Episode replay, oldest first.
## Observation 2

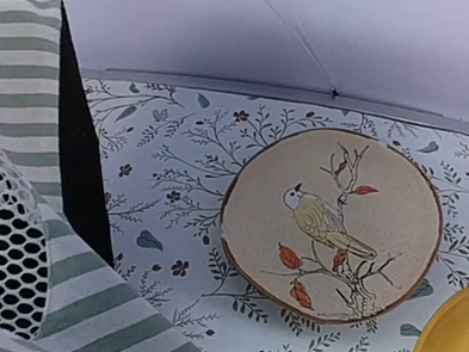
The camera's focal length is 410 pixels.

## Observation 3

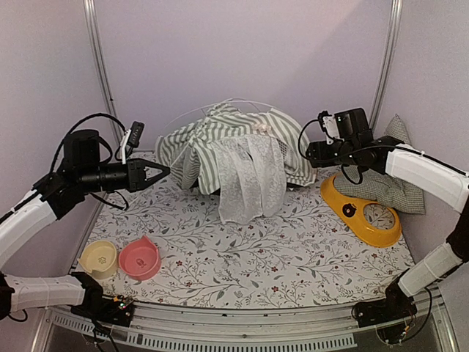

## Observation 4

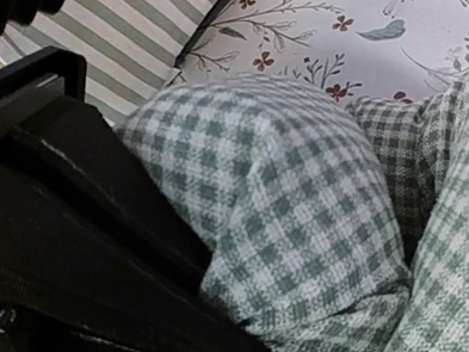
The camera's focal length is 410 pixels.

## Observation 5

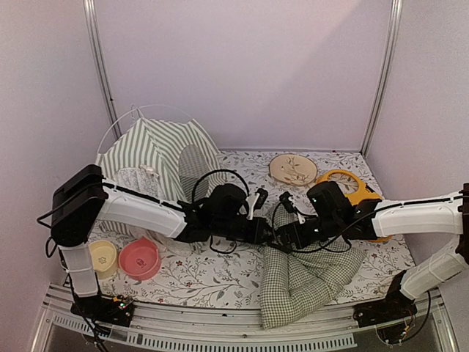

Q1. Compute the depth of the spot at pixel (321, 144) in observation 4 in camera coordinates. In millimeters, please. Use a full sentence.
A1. In camera coordinates, the spot at pixel (321, 144) in observation 4 has a depth of 81 mm.

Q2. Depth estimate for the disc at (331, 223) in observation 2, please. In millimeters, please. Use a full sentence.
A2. The picture puts the disc at (331, 223) in observation 2 at a depth of 361 mm.

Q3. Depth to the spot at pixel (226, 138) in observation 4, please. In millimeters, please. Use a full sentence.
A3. The range from the camera to the spot at pixel (226, 138) in observation 4 is 79 mm.

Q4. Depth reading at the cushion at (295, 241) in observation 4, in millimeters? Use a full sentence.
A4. The cushion at (295, 241) in observation 4 appears at a camera distance of 74 mm.

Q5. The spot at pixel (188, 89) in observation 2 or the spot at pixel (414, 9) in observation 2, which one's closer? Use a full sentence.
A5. In the comparison between the spot at pixel (414, 9) in observation 2 and the spot at pixel (188, 89) in observation 2, the closer to the camera is the spot at pixel (414, 9) in observation 2.

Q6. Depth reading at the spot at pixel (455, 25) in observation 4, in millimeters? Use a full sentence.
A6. From the lens, the spot at pixel (455, 25) in observation 4 is about 187 mm away.

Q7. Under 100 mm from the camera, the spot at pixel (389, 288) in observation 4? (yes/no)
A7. yes

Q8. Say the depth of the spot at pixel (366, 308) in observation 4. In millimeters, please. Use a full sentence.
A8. Measured from the camera, the spot at pixel (366, 308) in observation 4 is 73 mm away.

